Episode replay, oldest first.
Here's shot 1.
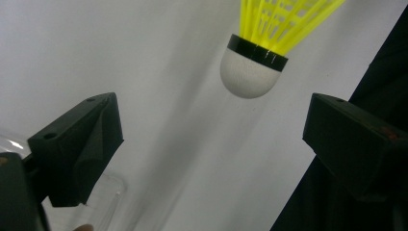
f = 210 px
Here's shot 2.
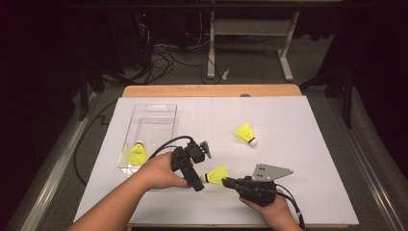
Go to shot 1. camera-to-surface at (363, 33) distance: 216 mm.
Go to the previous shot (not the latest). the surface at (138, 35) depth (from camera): 157 mm.
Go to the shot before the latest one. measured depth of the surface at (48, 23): 145 mm.
